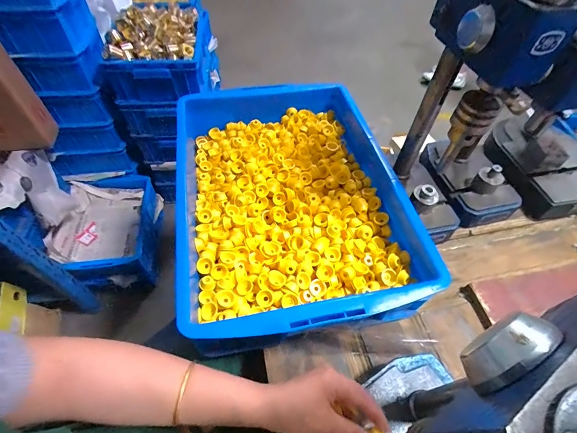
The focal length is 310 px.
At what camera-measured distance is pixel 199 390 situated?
0.32 metres

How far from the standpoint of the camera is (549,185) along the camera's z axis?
2.003 feet

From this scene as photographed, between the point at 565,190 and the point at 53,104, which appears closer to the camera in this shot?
the point at 565,190

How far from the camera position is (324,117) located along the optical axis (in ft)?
2.24

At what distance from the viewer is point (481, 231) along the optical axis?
60.0cm

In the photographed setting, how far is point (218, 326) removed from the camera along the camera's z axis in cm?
36.6

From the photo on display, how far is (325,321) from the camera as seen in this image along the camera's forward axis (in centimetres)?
37.3

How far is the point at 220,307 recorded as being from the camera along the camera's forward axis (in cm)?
42.6

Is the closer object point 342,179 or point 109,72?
point 342,179

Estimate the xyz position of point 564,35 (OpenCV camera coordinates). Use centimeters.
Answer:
(27.0, -17.7, 30.5)

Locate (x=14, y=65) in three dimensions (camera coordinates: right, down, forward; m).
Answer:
(-0.675, -0.372, 0.767)

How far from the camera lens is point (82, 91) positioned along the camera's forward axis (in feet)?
2.75

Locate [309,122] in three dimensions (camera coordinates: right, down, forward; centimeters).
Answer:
(4.4, -20.1, 66.1)

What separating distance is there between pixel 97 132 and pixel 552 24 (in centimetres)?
108.4

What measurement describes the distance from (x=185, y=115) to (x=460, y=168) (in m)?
0.56

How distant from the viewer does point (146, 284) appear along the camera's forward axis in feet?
3.43

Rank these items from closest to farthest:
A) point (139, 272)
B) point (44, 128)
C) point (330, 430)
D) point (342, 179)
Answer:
point (330, 430) < point (342, 179) < point (44, 128) < point (139, 272)

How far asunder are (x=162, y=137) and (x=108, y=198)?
289 millimetres

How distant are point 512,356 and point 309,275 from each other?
337 mm

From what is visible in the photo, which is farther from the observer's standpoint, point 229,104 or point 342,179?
point 229,104

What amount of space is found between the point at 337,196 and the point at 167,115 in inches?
27.03

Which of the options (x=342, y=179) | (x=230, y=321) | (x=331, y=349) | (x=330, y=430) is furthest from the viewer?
(x=342, y=179)

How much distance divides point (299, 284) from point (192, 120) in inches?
16.37
